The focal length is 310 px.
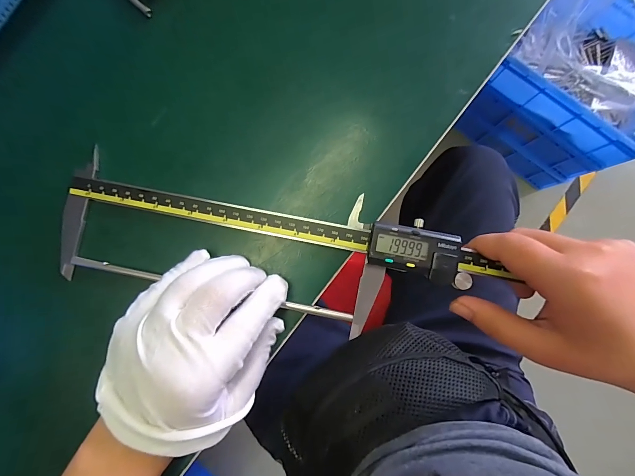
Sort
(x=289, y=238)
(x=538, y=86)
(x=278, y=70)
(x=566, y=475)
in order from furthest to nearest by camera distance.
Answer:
(x=538, y=86), (x=278, y=70), (x=566, y=475), (x=289, y=238)

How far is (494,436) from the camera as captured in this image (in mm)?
281

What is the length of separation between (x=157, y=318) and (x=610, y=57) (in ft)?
3.269

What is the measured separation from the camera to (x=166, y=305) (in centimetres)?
17.0

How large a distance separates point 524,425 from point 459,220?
24.5 cm

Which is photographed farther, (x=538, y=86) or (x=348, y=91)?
(x=538, y=86)

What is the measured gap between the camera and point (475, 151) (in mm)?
473

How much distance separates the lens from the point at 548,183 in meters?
0.867

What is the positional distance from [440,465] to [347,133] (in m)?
0.512

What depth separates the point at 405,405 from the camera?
0.933ft

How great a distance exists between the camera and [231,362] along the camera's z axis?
169 mm

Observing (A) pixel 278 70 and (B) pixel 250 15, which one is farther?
(A) pixel 278 70

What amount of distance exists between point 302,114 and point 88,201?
41.3 centimetres

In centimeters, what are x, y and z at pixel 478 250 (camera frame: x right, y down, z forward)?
(10.7, 0.8, 20.7)

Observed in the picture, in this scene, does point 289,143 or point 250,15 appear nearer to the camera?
point 250,15

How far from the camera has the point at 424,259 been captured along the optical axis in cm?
20.6

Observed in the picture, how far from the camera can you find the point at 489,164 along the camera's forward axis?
0.464 meters

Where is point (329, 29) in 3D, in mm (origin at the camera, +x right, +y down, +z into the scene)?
(20, -346, 519)

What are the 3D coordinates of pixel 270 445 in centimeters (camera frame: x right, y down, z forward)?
(-6.1, 27.0, 40.5)

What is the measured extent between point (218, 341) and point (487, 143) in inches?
37.91

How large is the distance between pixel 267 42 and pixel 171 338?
496mm

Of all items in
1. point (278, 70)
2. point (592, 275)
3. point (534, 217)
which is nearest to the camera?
point (592, 275)

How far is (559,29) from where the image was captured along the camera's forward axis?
0.626 meters
